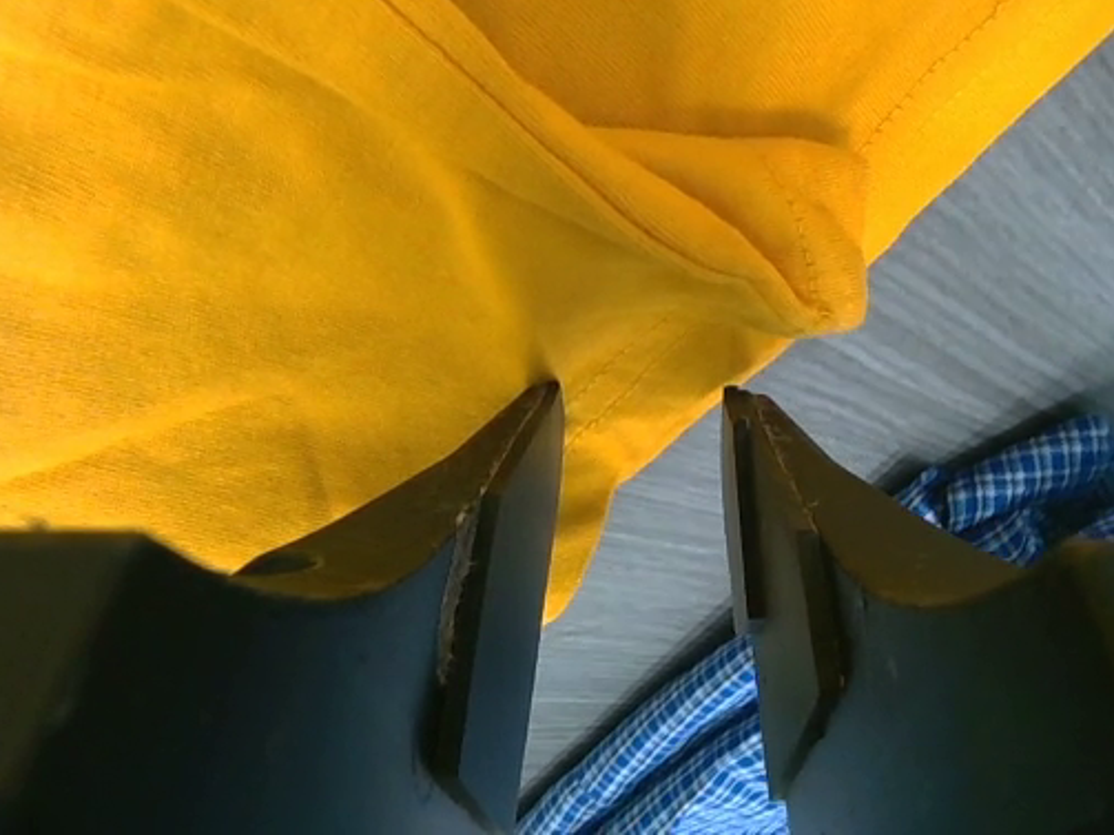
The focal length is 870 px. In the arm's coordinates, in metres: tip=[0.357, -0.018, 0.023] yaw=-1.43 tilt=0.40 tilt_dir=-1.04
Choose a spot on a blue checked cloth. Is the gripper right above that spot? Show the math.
Blue checked cloth: at (681, 769)
Going straight down, the gripper lands at: (633, 393)
Error right in the picture ~ 0.008 m
Error up in the picture ~ -0.148 m
Picture right, in the arm's axes = (cos(yaw), sin(yaw)) = (cos(-1.43), sin(-1.43)) = (0.140, -0.990)
Picture up, in the arm's axes = (-sin(yaw), cos(yaw)) = (0.990, 0.140)
Move = error right * picture right + error up * picture up = 0.008 * (0.140, -0.990) + (-0.148) * (0.990, 0.140) = (-0.145, -0.029) m
Target = tip + move = (0.357, -0.018) + (-0.145, -0.029) = (0.212, -0.047) m
Distance to move = sqrt((-0.145)**2 + (-0.029)**2) = 0.148 m
Lined up (within 0.02 m)? 0.148 >= 0.02, so no
